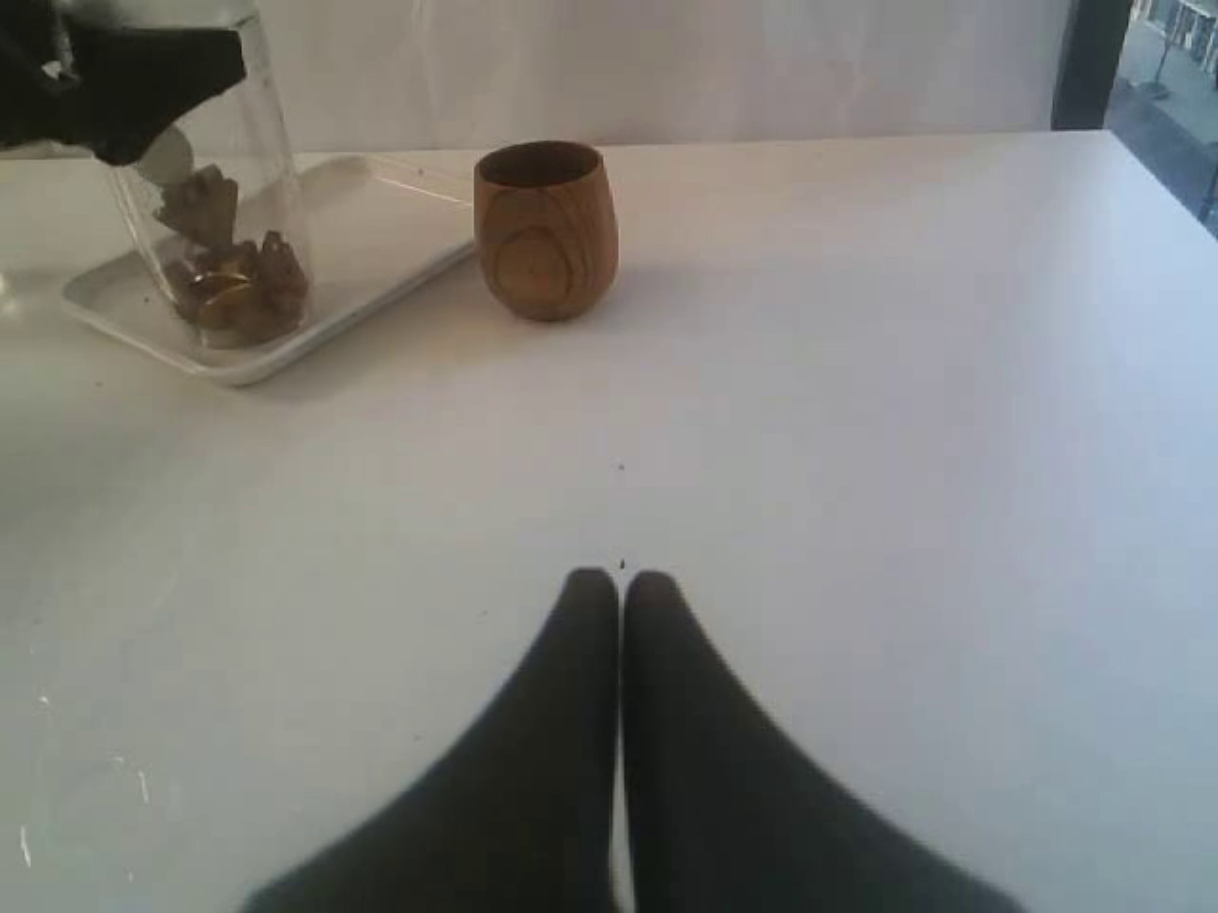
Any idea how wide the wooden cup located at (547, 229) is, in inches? around 2.8 in
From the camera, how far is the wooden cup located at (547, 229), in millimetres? around 442 mm
